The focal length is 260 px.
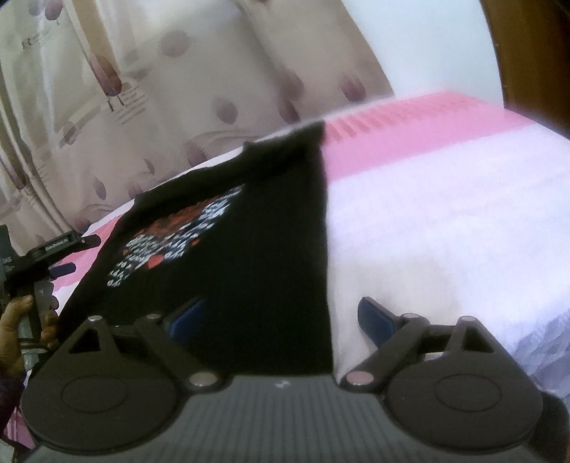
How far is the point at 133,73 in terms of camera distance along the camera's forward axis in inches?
19.83

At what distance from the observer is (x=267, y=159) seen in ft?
1.35

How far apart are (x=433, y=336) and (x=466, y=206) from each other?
0.524 ft

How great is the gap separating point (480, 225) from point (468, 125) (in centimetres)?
23.5

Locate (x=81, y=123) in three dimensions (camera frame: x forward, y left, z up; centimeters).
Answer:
(56.3, 59.2, 33.2)

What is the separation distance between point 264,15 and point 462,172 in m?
0.53

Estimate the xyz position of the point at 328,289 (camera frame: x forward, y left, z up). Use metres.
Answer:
(0.181, -0.032, -0.037)

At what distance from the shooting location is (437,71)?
1.649 feet

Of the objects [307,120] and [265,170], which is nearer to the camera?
[265,170]

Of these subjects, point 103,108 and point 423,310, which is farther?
point 103,108

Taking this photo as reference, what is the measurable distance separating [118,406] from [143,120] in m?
0.74

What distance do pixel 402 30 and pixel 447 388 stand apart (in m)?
0.72

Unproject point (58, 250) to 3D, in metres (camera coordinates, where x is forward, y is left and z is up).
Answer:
(0.258, 0.293, -0.018)

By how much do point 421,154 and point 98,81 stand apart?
0.71m

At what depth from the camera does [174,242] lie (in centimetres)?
31.0

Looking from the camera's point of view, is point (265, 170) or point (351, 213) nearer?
point (351, 213)

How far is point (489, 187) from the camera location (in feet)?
0.61

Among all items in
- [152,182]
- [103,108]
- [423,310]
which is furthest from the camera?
[152,182]

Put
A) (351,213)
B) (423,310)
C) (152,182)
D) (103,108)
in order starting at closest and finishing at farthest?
(423,310)
(351,213)
(103,108)
(152,182)

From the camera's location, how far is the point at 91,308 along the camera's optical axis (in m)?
0.26

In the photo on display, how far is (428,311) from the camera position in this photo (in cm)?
13.7

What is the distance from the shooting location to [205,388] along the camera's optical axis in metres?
0.05

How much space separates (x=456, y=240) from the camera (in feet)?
0.54
